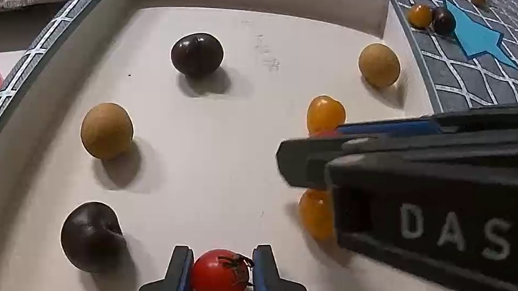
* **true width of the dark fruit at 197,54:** 0.029 meters
